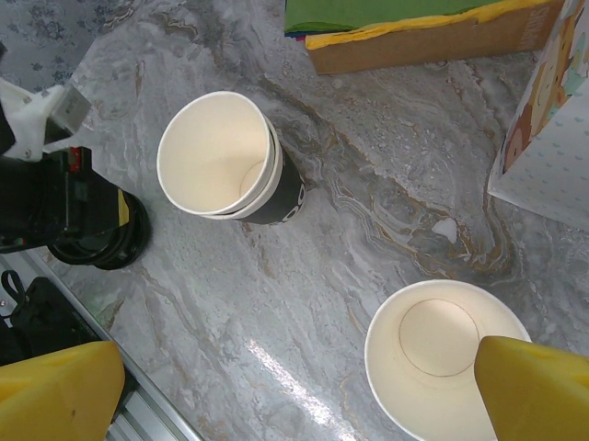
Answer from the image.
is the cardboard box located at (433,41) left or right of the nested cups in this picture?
Right.
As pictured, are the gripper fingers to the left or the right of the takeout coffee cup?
Left.
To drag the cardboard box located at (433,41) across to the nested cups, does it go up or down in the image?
Down.
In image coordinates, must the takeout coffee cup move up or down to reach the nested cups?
Up.
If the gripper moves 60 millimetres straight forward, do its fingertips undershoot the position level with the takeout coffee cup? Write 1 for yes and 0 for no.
1
